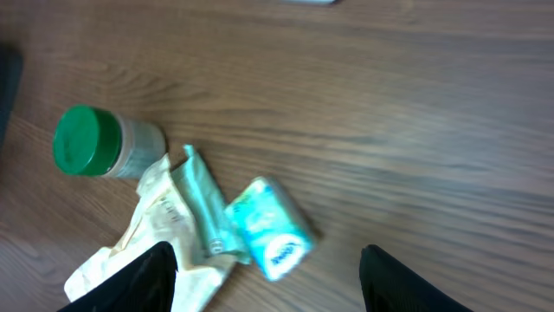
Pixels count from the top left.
1. Along the approach direction, how far is the wipes packet at pixel [262, 212] past the fingertips?
[A] 0.119 meters [B] 0.226 meters [C] 0.426 meters
A
2. Is the green-lidded jar less than 0.32 meters away from the gripper tips or not?
[A] Yes [B] No
A
3. Looking at the gripper, is the wipes packet at pixel [262, 212] off to its left or its right?
[A] left [B] right
A
